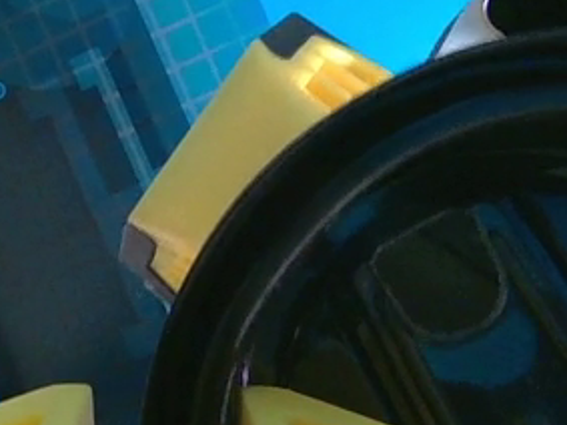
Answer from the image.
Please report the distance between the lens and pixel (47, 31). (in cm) 74.2
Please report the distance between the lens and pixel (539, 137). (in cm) 9.1
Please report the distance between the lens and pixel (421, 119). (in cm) 8.8
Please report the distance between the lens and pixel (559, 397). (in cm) 10.2
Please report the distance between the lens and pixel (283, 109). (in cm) 10.8
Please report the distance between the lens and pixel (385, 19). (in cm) 74.4
